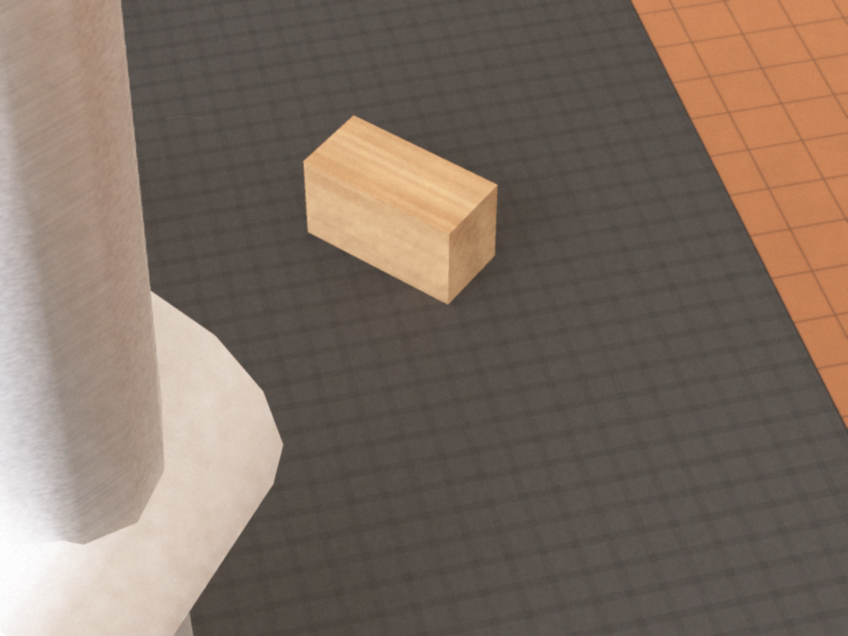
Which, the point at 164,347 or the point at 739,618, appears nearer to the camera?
the point at 164,347

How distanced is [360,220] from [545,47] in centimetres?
13.7

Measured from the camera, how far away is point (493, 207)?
647 millimetres

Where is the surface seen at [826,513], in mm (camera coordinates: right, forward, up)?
(126, 591, -61)

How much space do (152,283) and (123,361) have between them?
0.32 meters

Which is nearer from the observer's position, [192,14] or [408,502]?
[408,502]

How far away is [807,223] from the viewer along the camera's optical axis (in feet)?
6.04

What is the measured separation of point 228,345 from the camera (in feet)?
2.09

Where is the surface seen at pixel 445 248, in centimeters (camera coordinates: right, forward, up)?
(0.7, 63.1, 2.3)

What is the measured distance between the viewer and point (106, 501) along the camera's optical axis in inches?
14.30

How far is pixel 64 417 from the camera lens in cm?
33.7

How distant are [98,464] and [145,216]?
33.4 centimetres

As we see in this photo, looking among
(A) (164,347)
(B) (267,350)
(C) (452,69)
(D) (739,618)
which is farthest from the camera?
(C) (452,69)

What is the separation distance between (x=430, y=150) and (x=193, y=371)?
322 mm

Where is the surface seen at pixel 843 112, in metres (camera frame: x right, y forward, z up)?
(0.433, 1.950, 0.212)

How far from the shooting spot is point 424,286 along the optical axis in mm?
653

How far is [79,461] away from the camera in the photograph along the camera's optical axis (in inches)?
13.73

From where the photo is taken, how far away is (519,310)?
2.129 feet

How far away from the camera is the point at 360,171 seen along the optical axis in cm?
64.5

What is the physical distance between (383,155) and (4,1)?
0.39 meters

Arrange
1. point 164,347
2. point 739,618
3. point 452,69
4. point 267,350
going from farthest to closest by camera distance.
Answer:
point 452,69
point 267,350
point 739,618
point 164,347

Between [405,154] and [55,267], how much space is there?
13.73 inches

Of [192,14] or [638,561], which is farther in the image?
[192,14]
